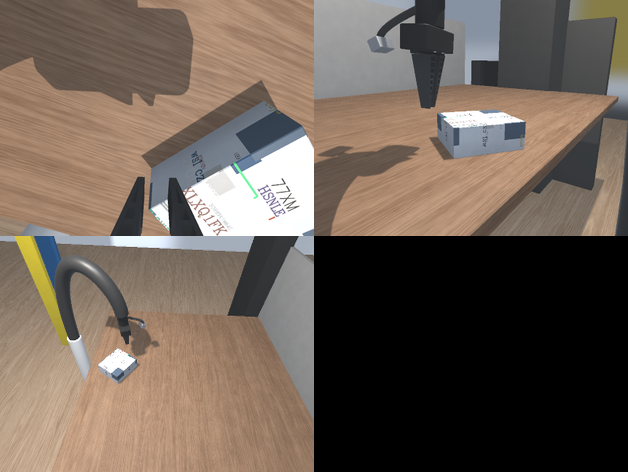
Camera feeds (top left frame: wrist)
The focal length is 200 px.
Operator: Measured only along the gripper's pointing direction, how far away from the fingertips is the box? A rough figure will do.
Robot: 3 centimeters
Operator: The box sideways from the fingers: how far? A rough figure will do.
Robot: right: 7 centimeters
